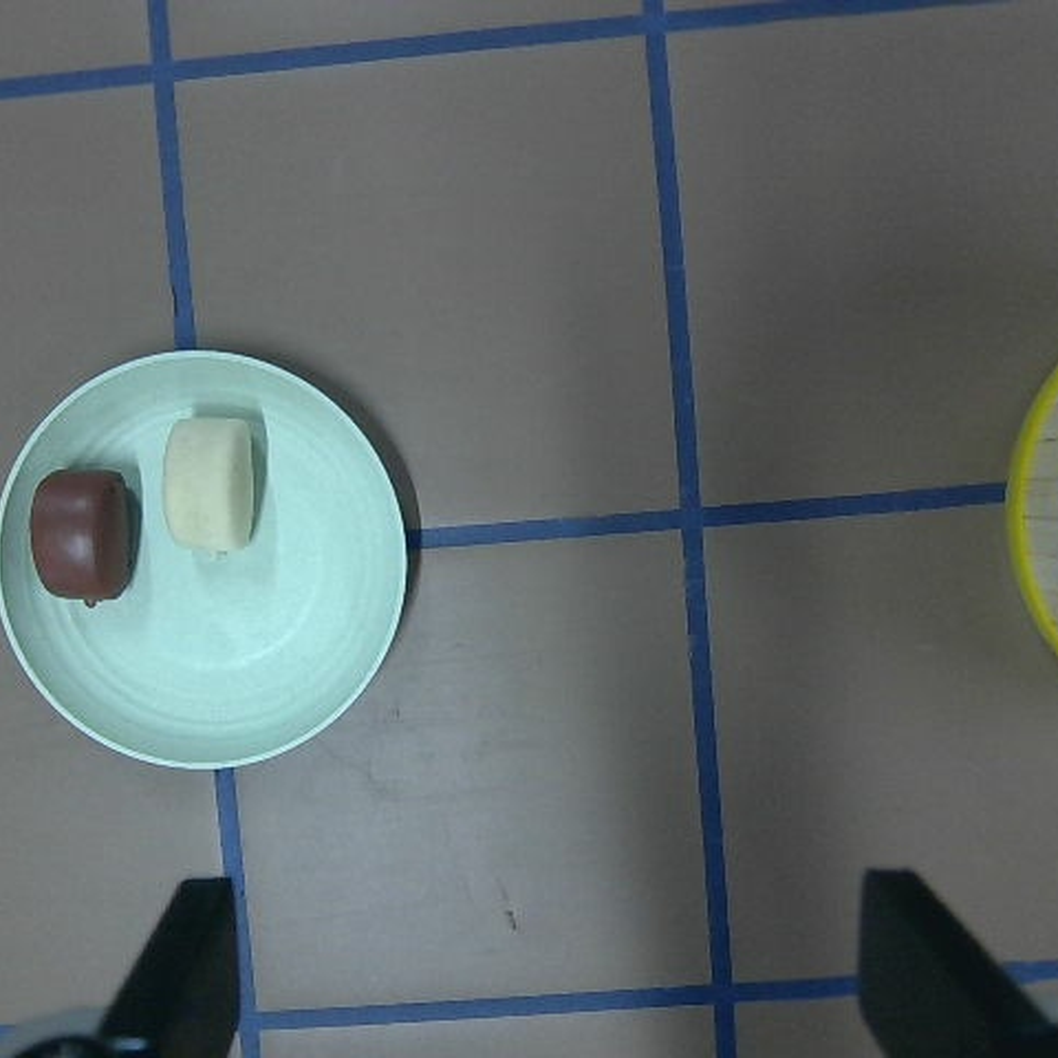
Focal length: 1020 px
The overall length of the cream-white bun at (210, 486) works out to 6.4 centimeters.
From the image, the width of the cream-white bun at (210, 486) is estimated at 4.2 centimeters.
From the viewpoint of this photo, the dark reddish-brown bun at (82, 536) is 47.4 centimeters away.
A straight line from the dark reddish-brown bun at (82, 536) to the pale green plate at (258, 662) would be 10.5 centimeters long.
Along the camera's viewing axis, the pale green plate at (258, 662) is 51.2 centimeters out.
